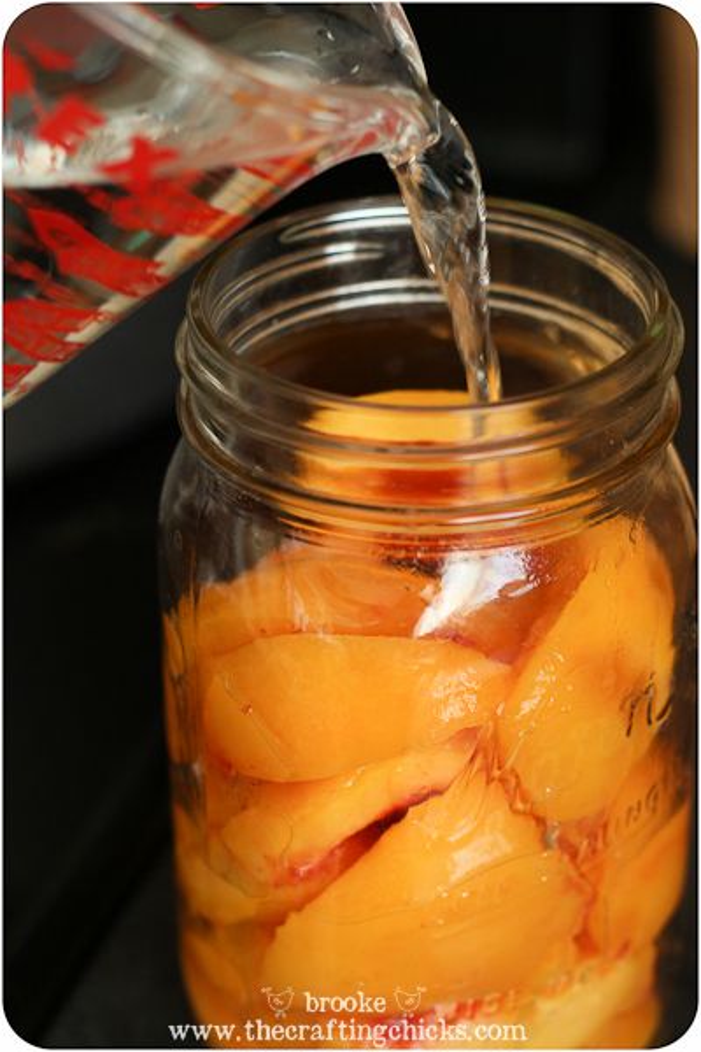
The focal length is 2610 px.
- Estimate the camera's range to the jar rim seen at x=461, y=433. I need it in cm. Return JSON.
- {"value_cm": 43.8}
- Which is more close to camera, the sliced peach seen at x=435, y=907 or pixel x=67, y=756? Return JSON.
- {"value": "sliced peach seen at x=435, y=907"}
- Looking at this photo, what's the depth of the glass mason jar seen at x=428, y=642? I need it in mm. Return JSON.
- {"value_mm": 453}
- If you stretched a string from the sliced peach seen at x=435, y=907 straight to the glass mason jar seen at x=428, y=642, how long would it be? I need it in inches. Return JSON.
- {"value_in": 1.9}
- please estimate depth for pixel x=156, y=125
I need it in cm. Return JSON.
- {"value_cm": 40.8}
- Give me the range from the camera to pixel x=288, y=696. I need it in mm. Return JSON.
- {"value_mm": 457}
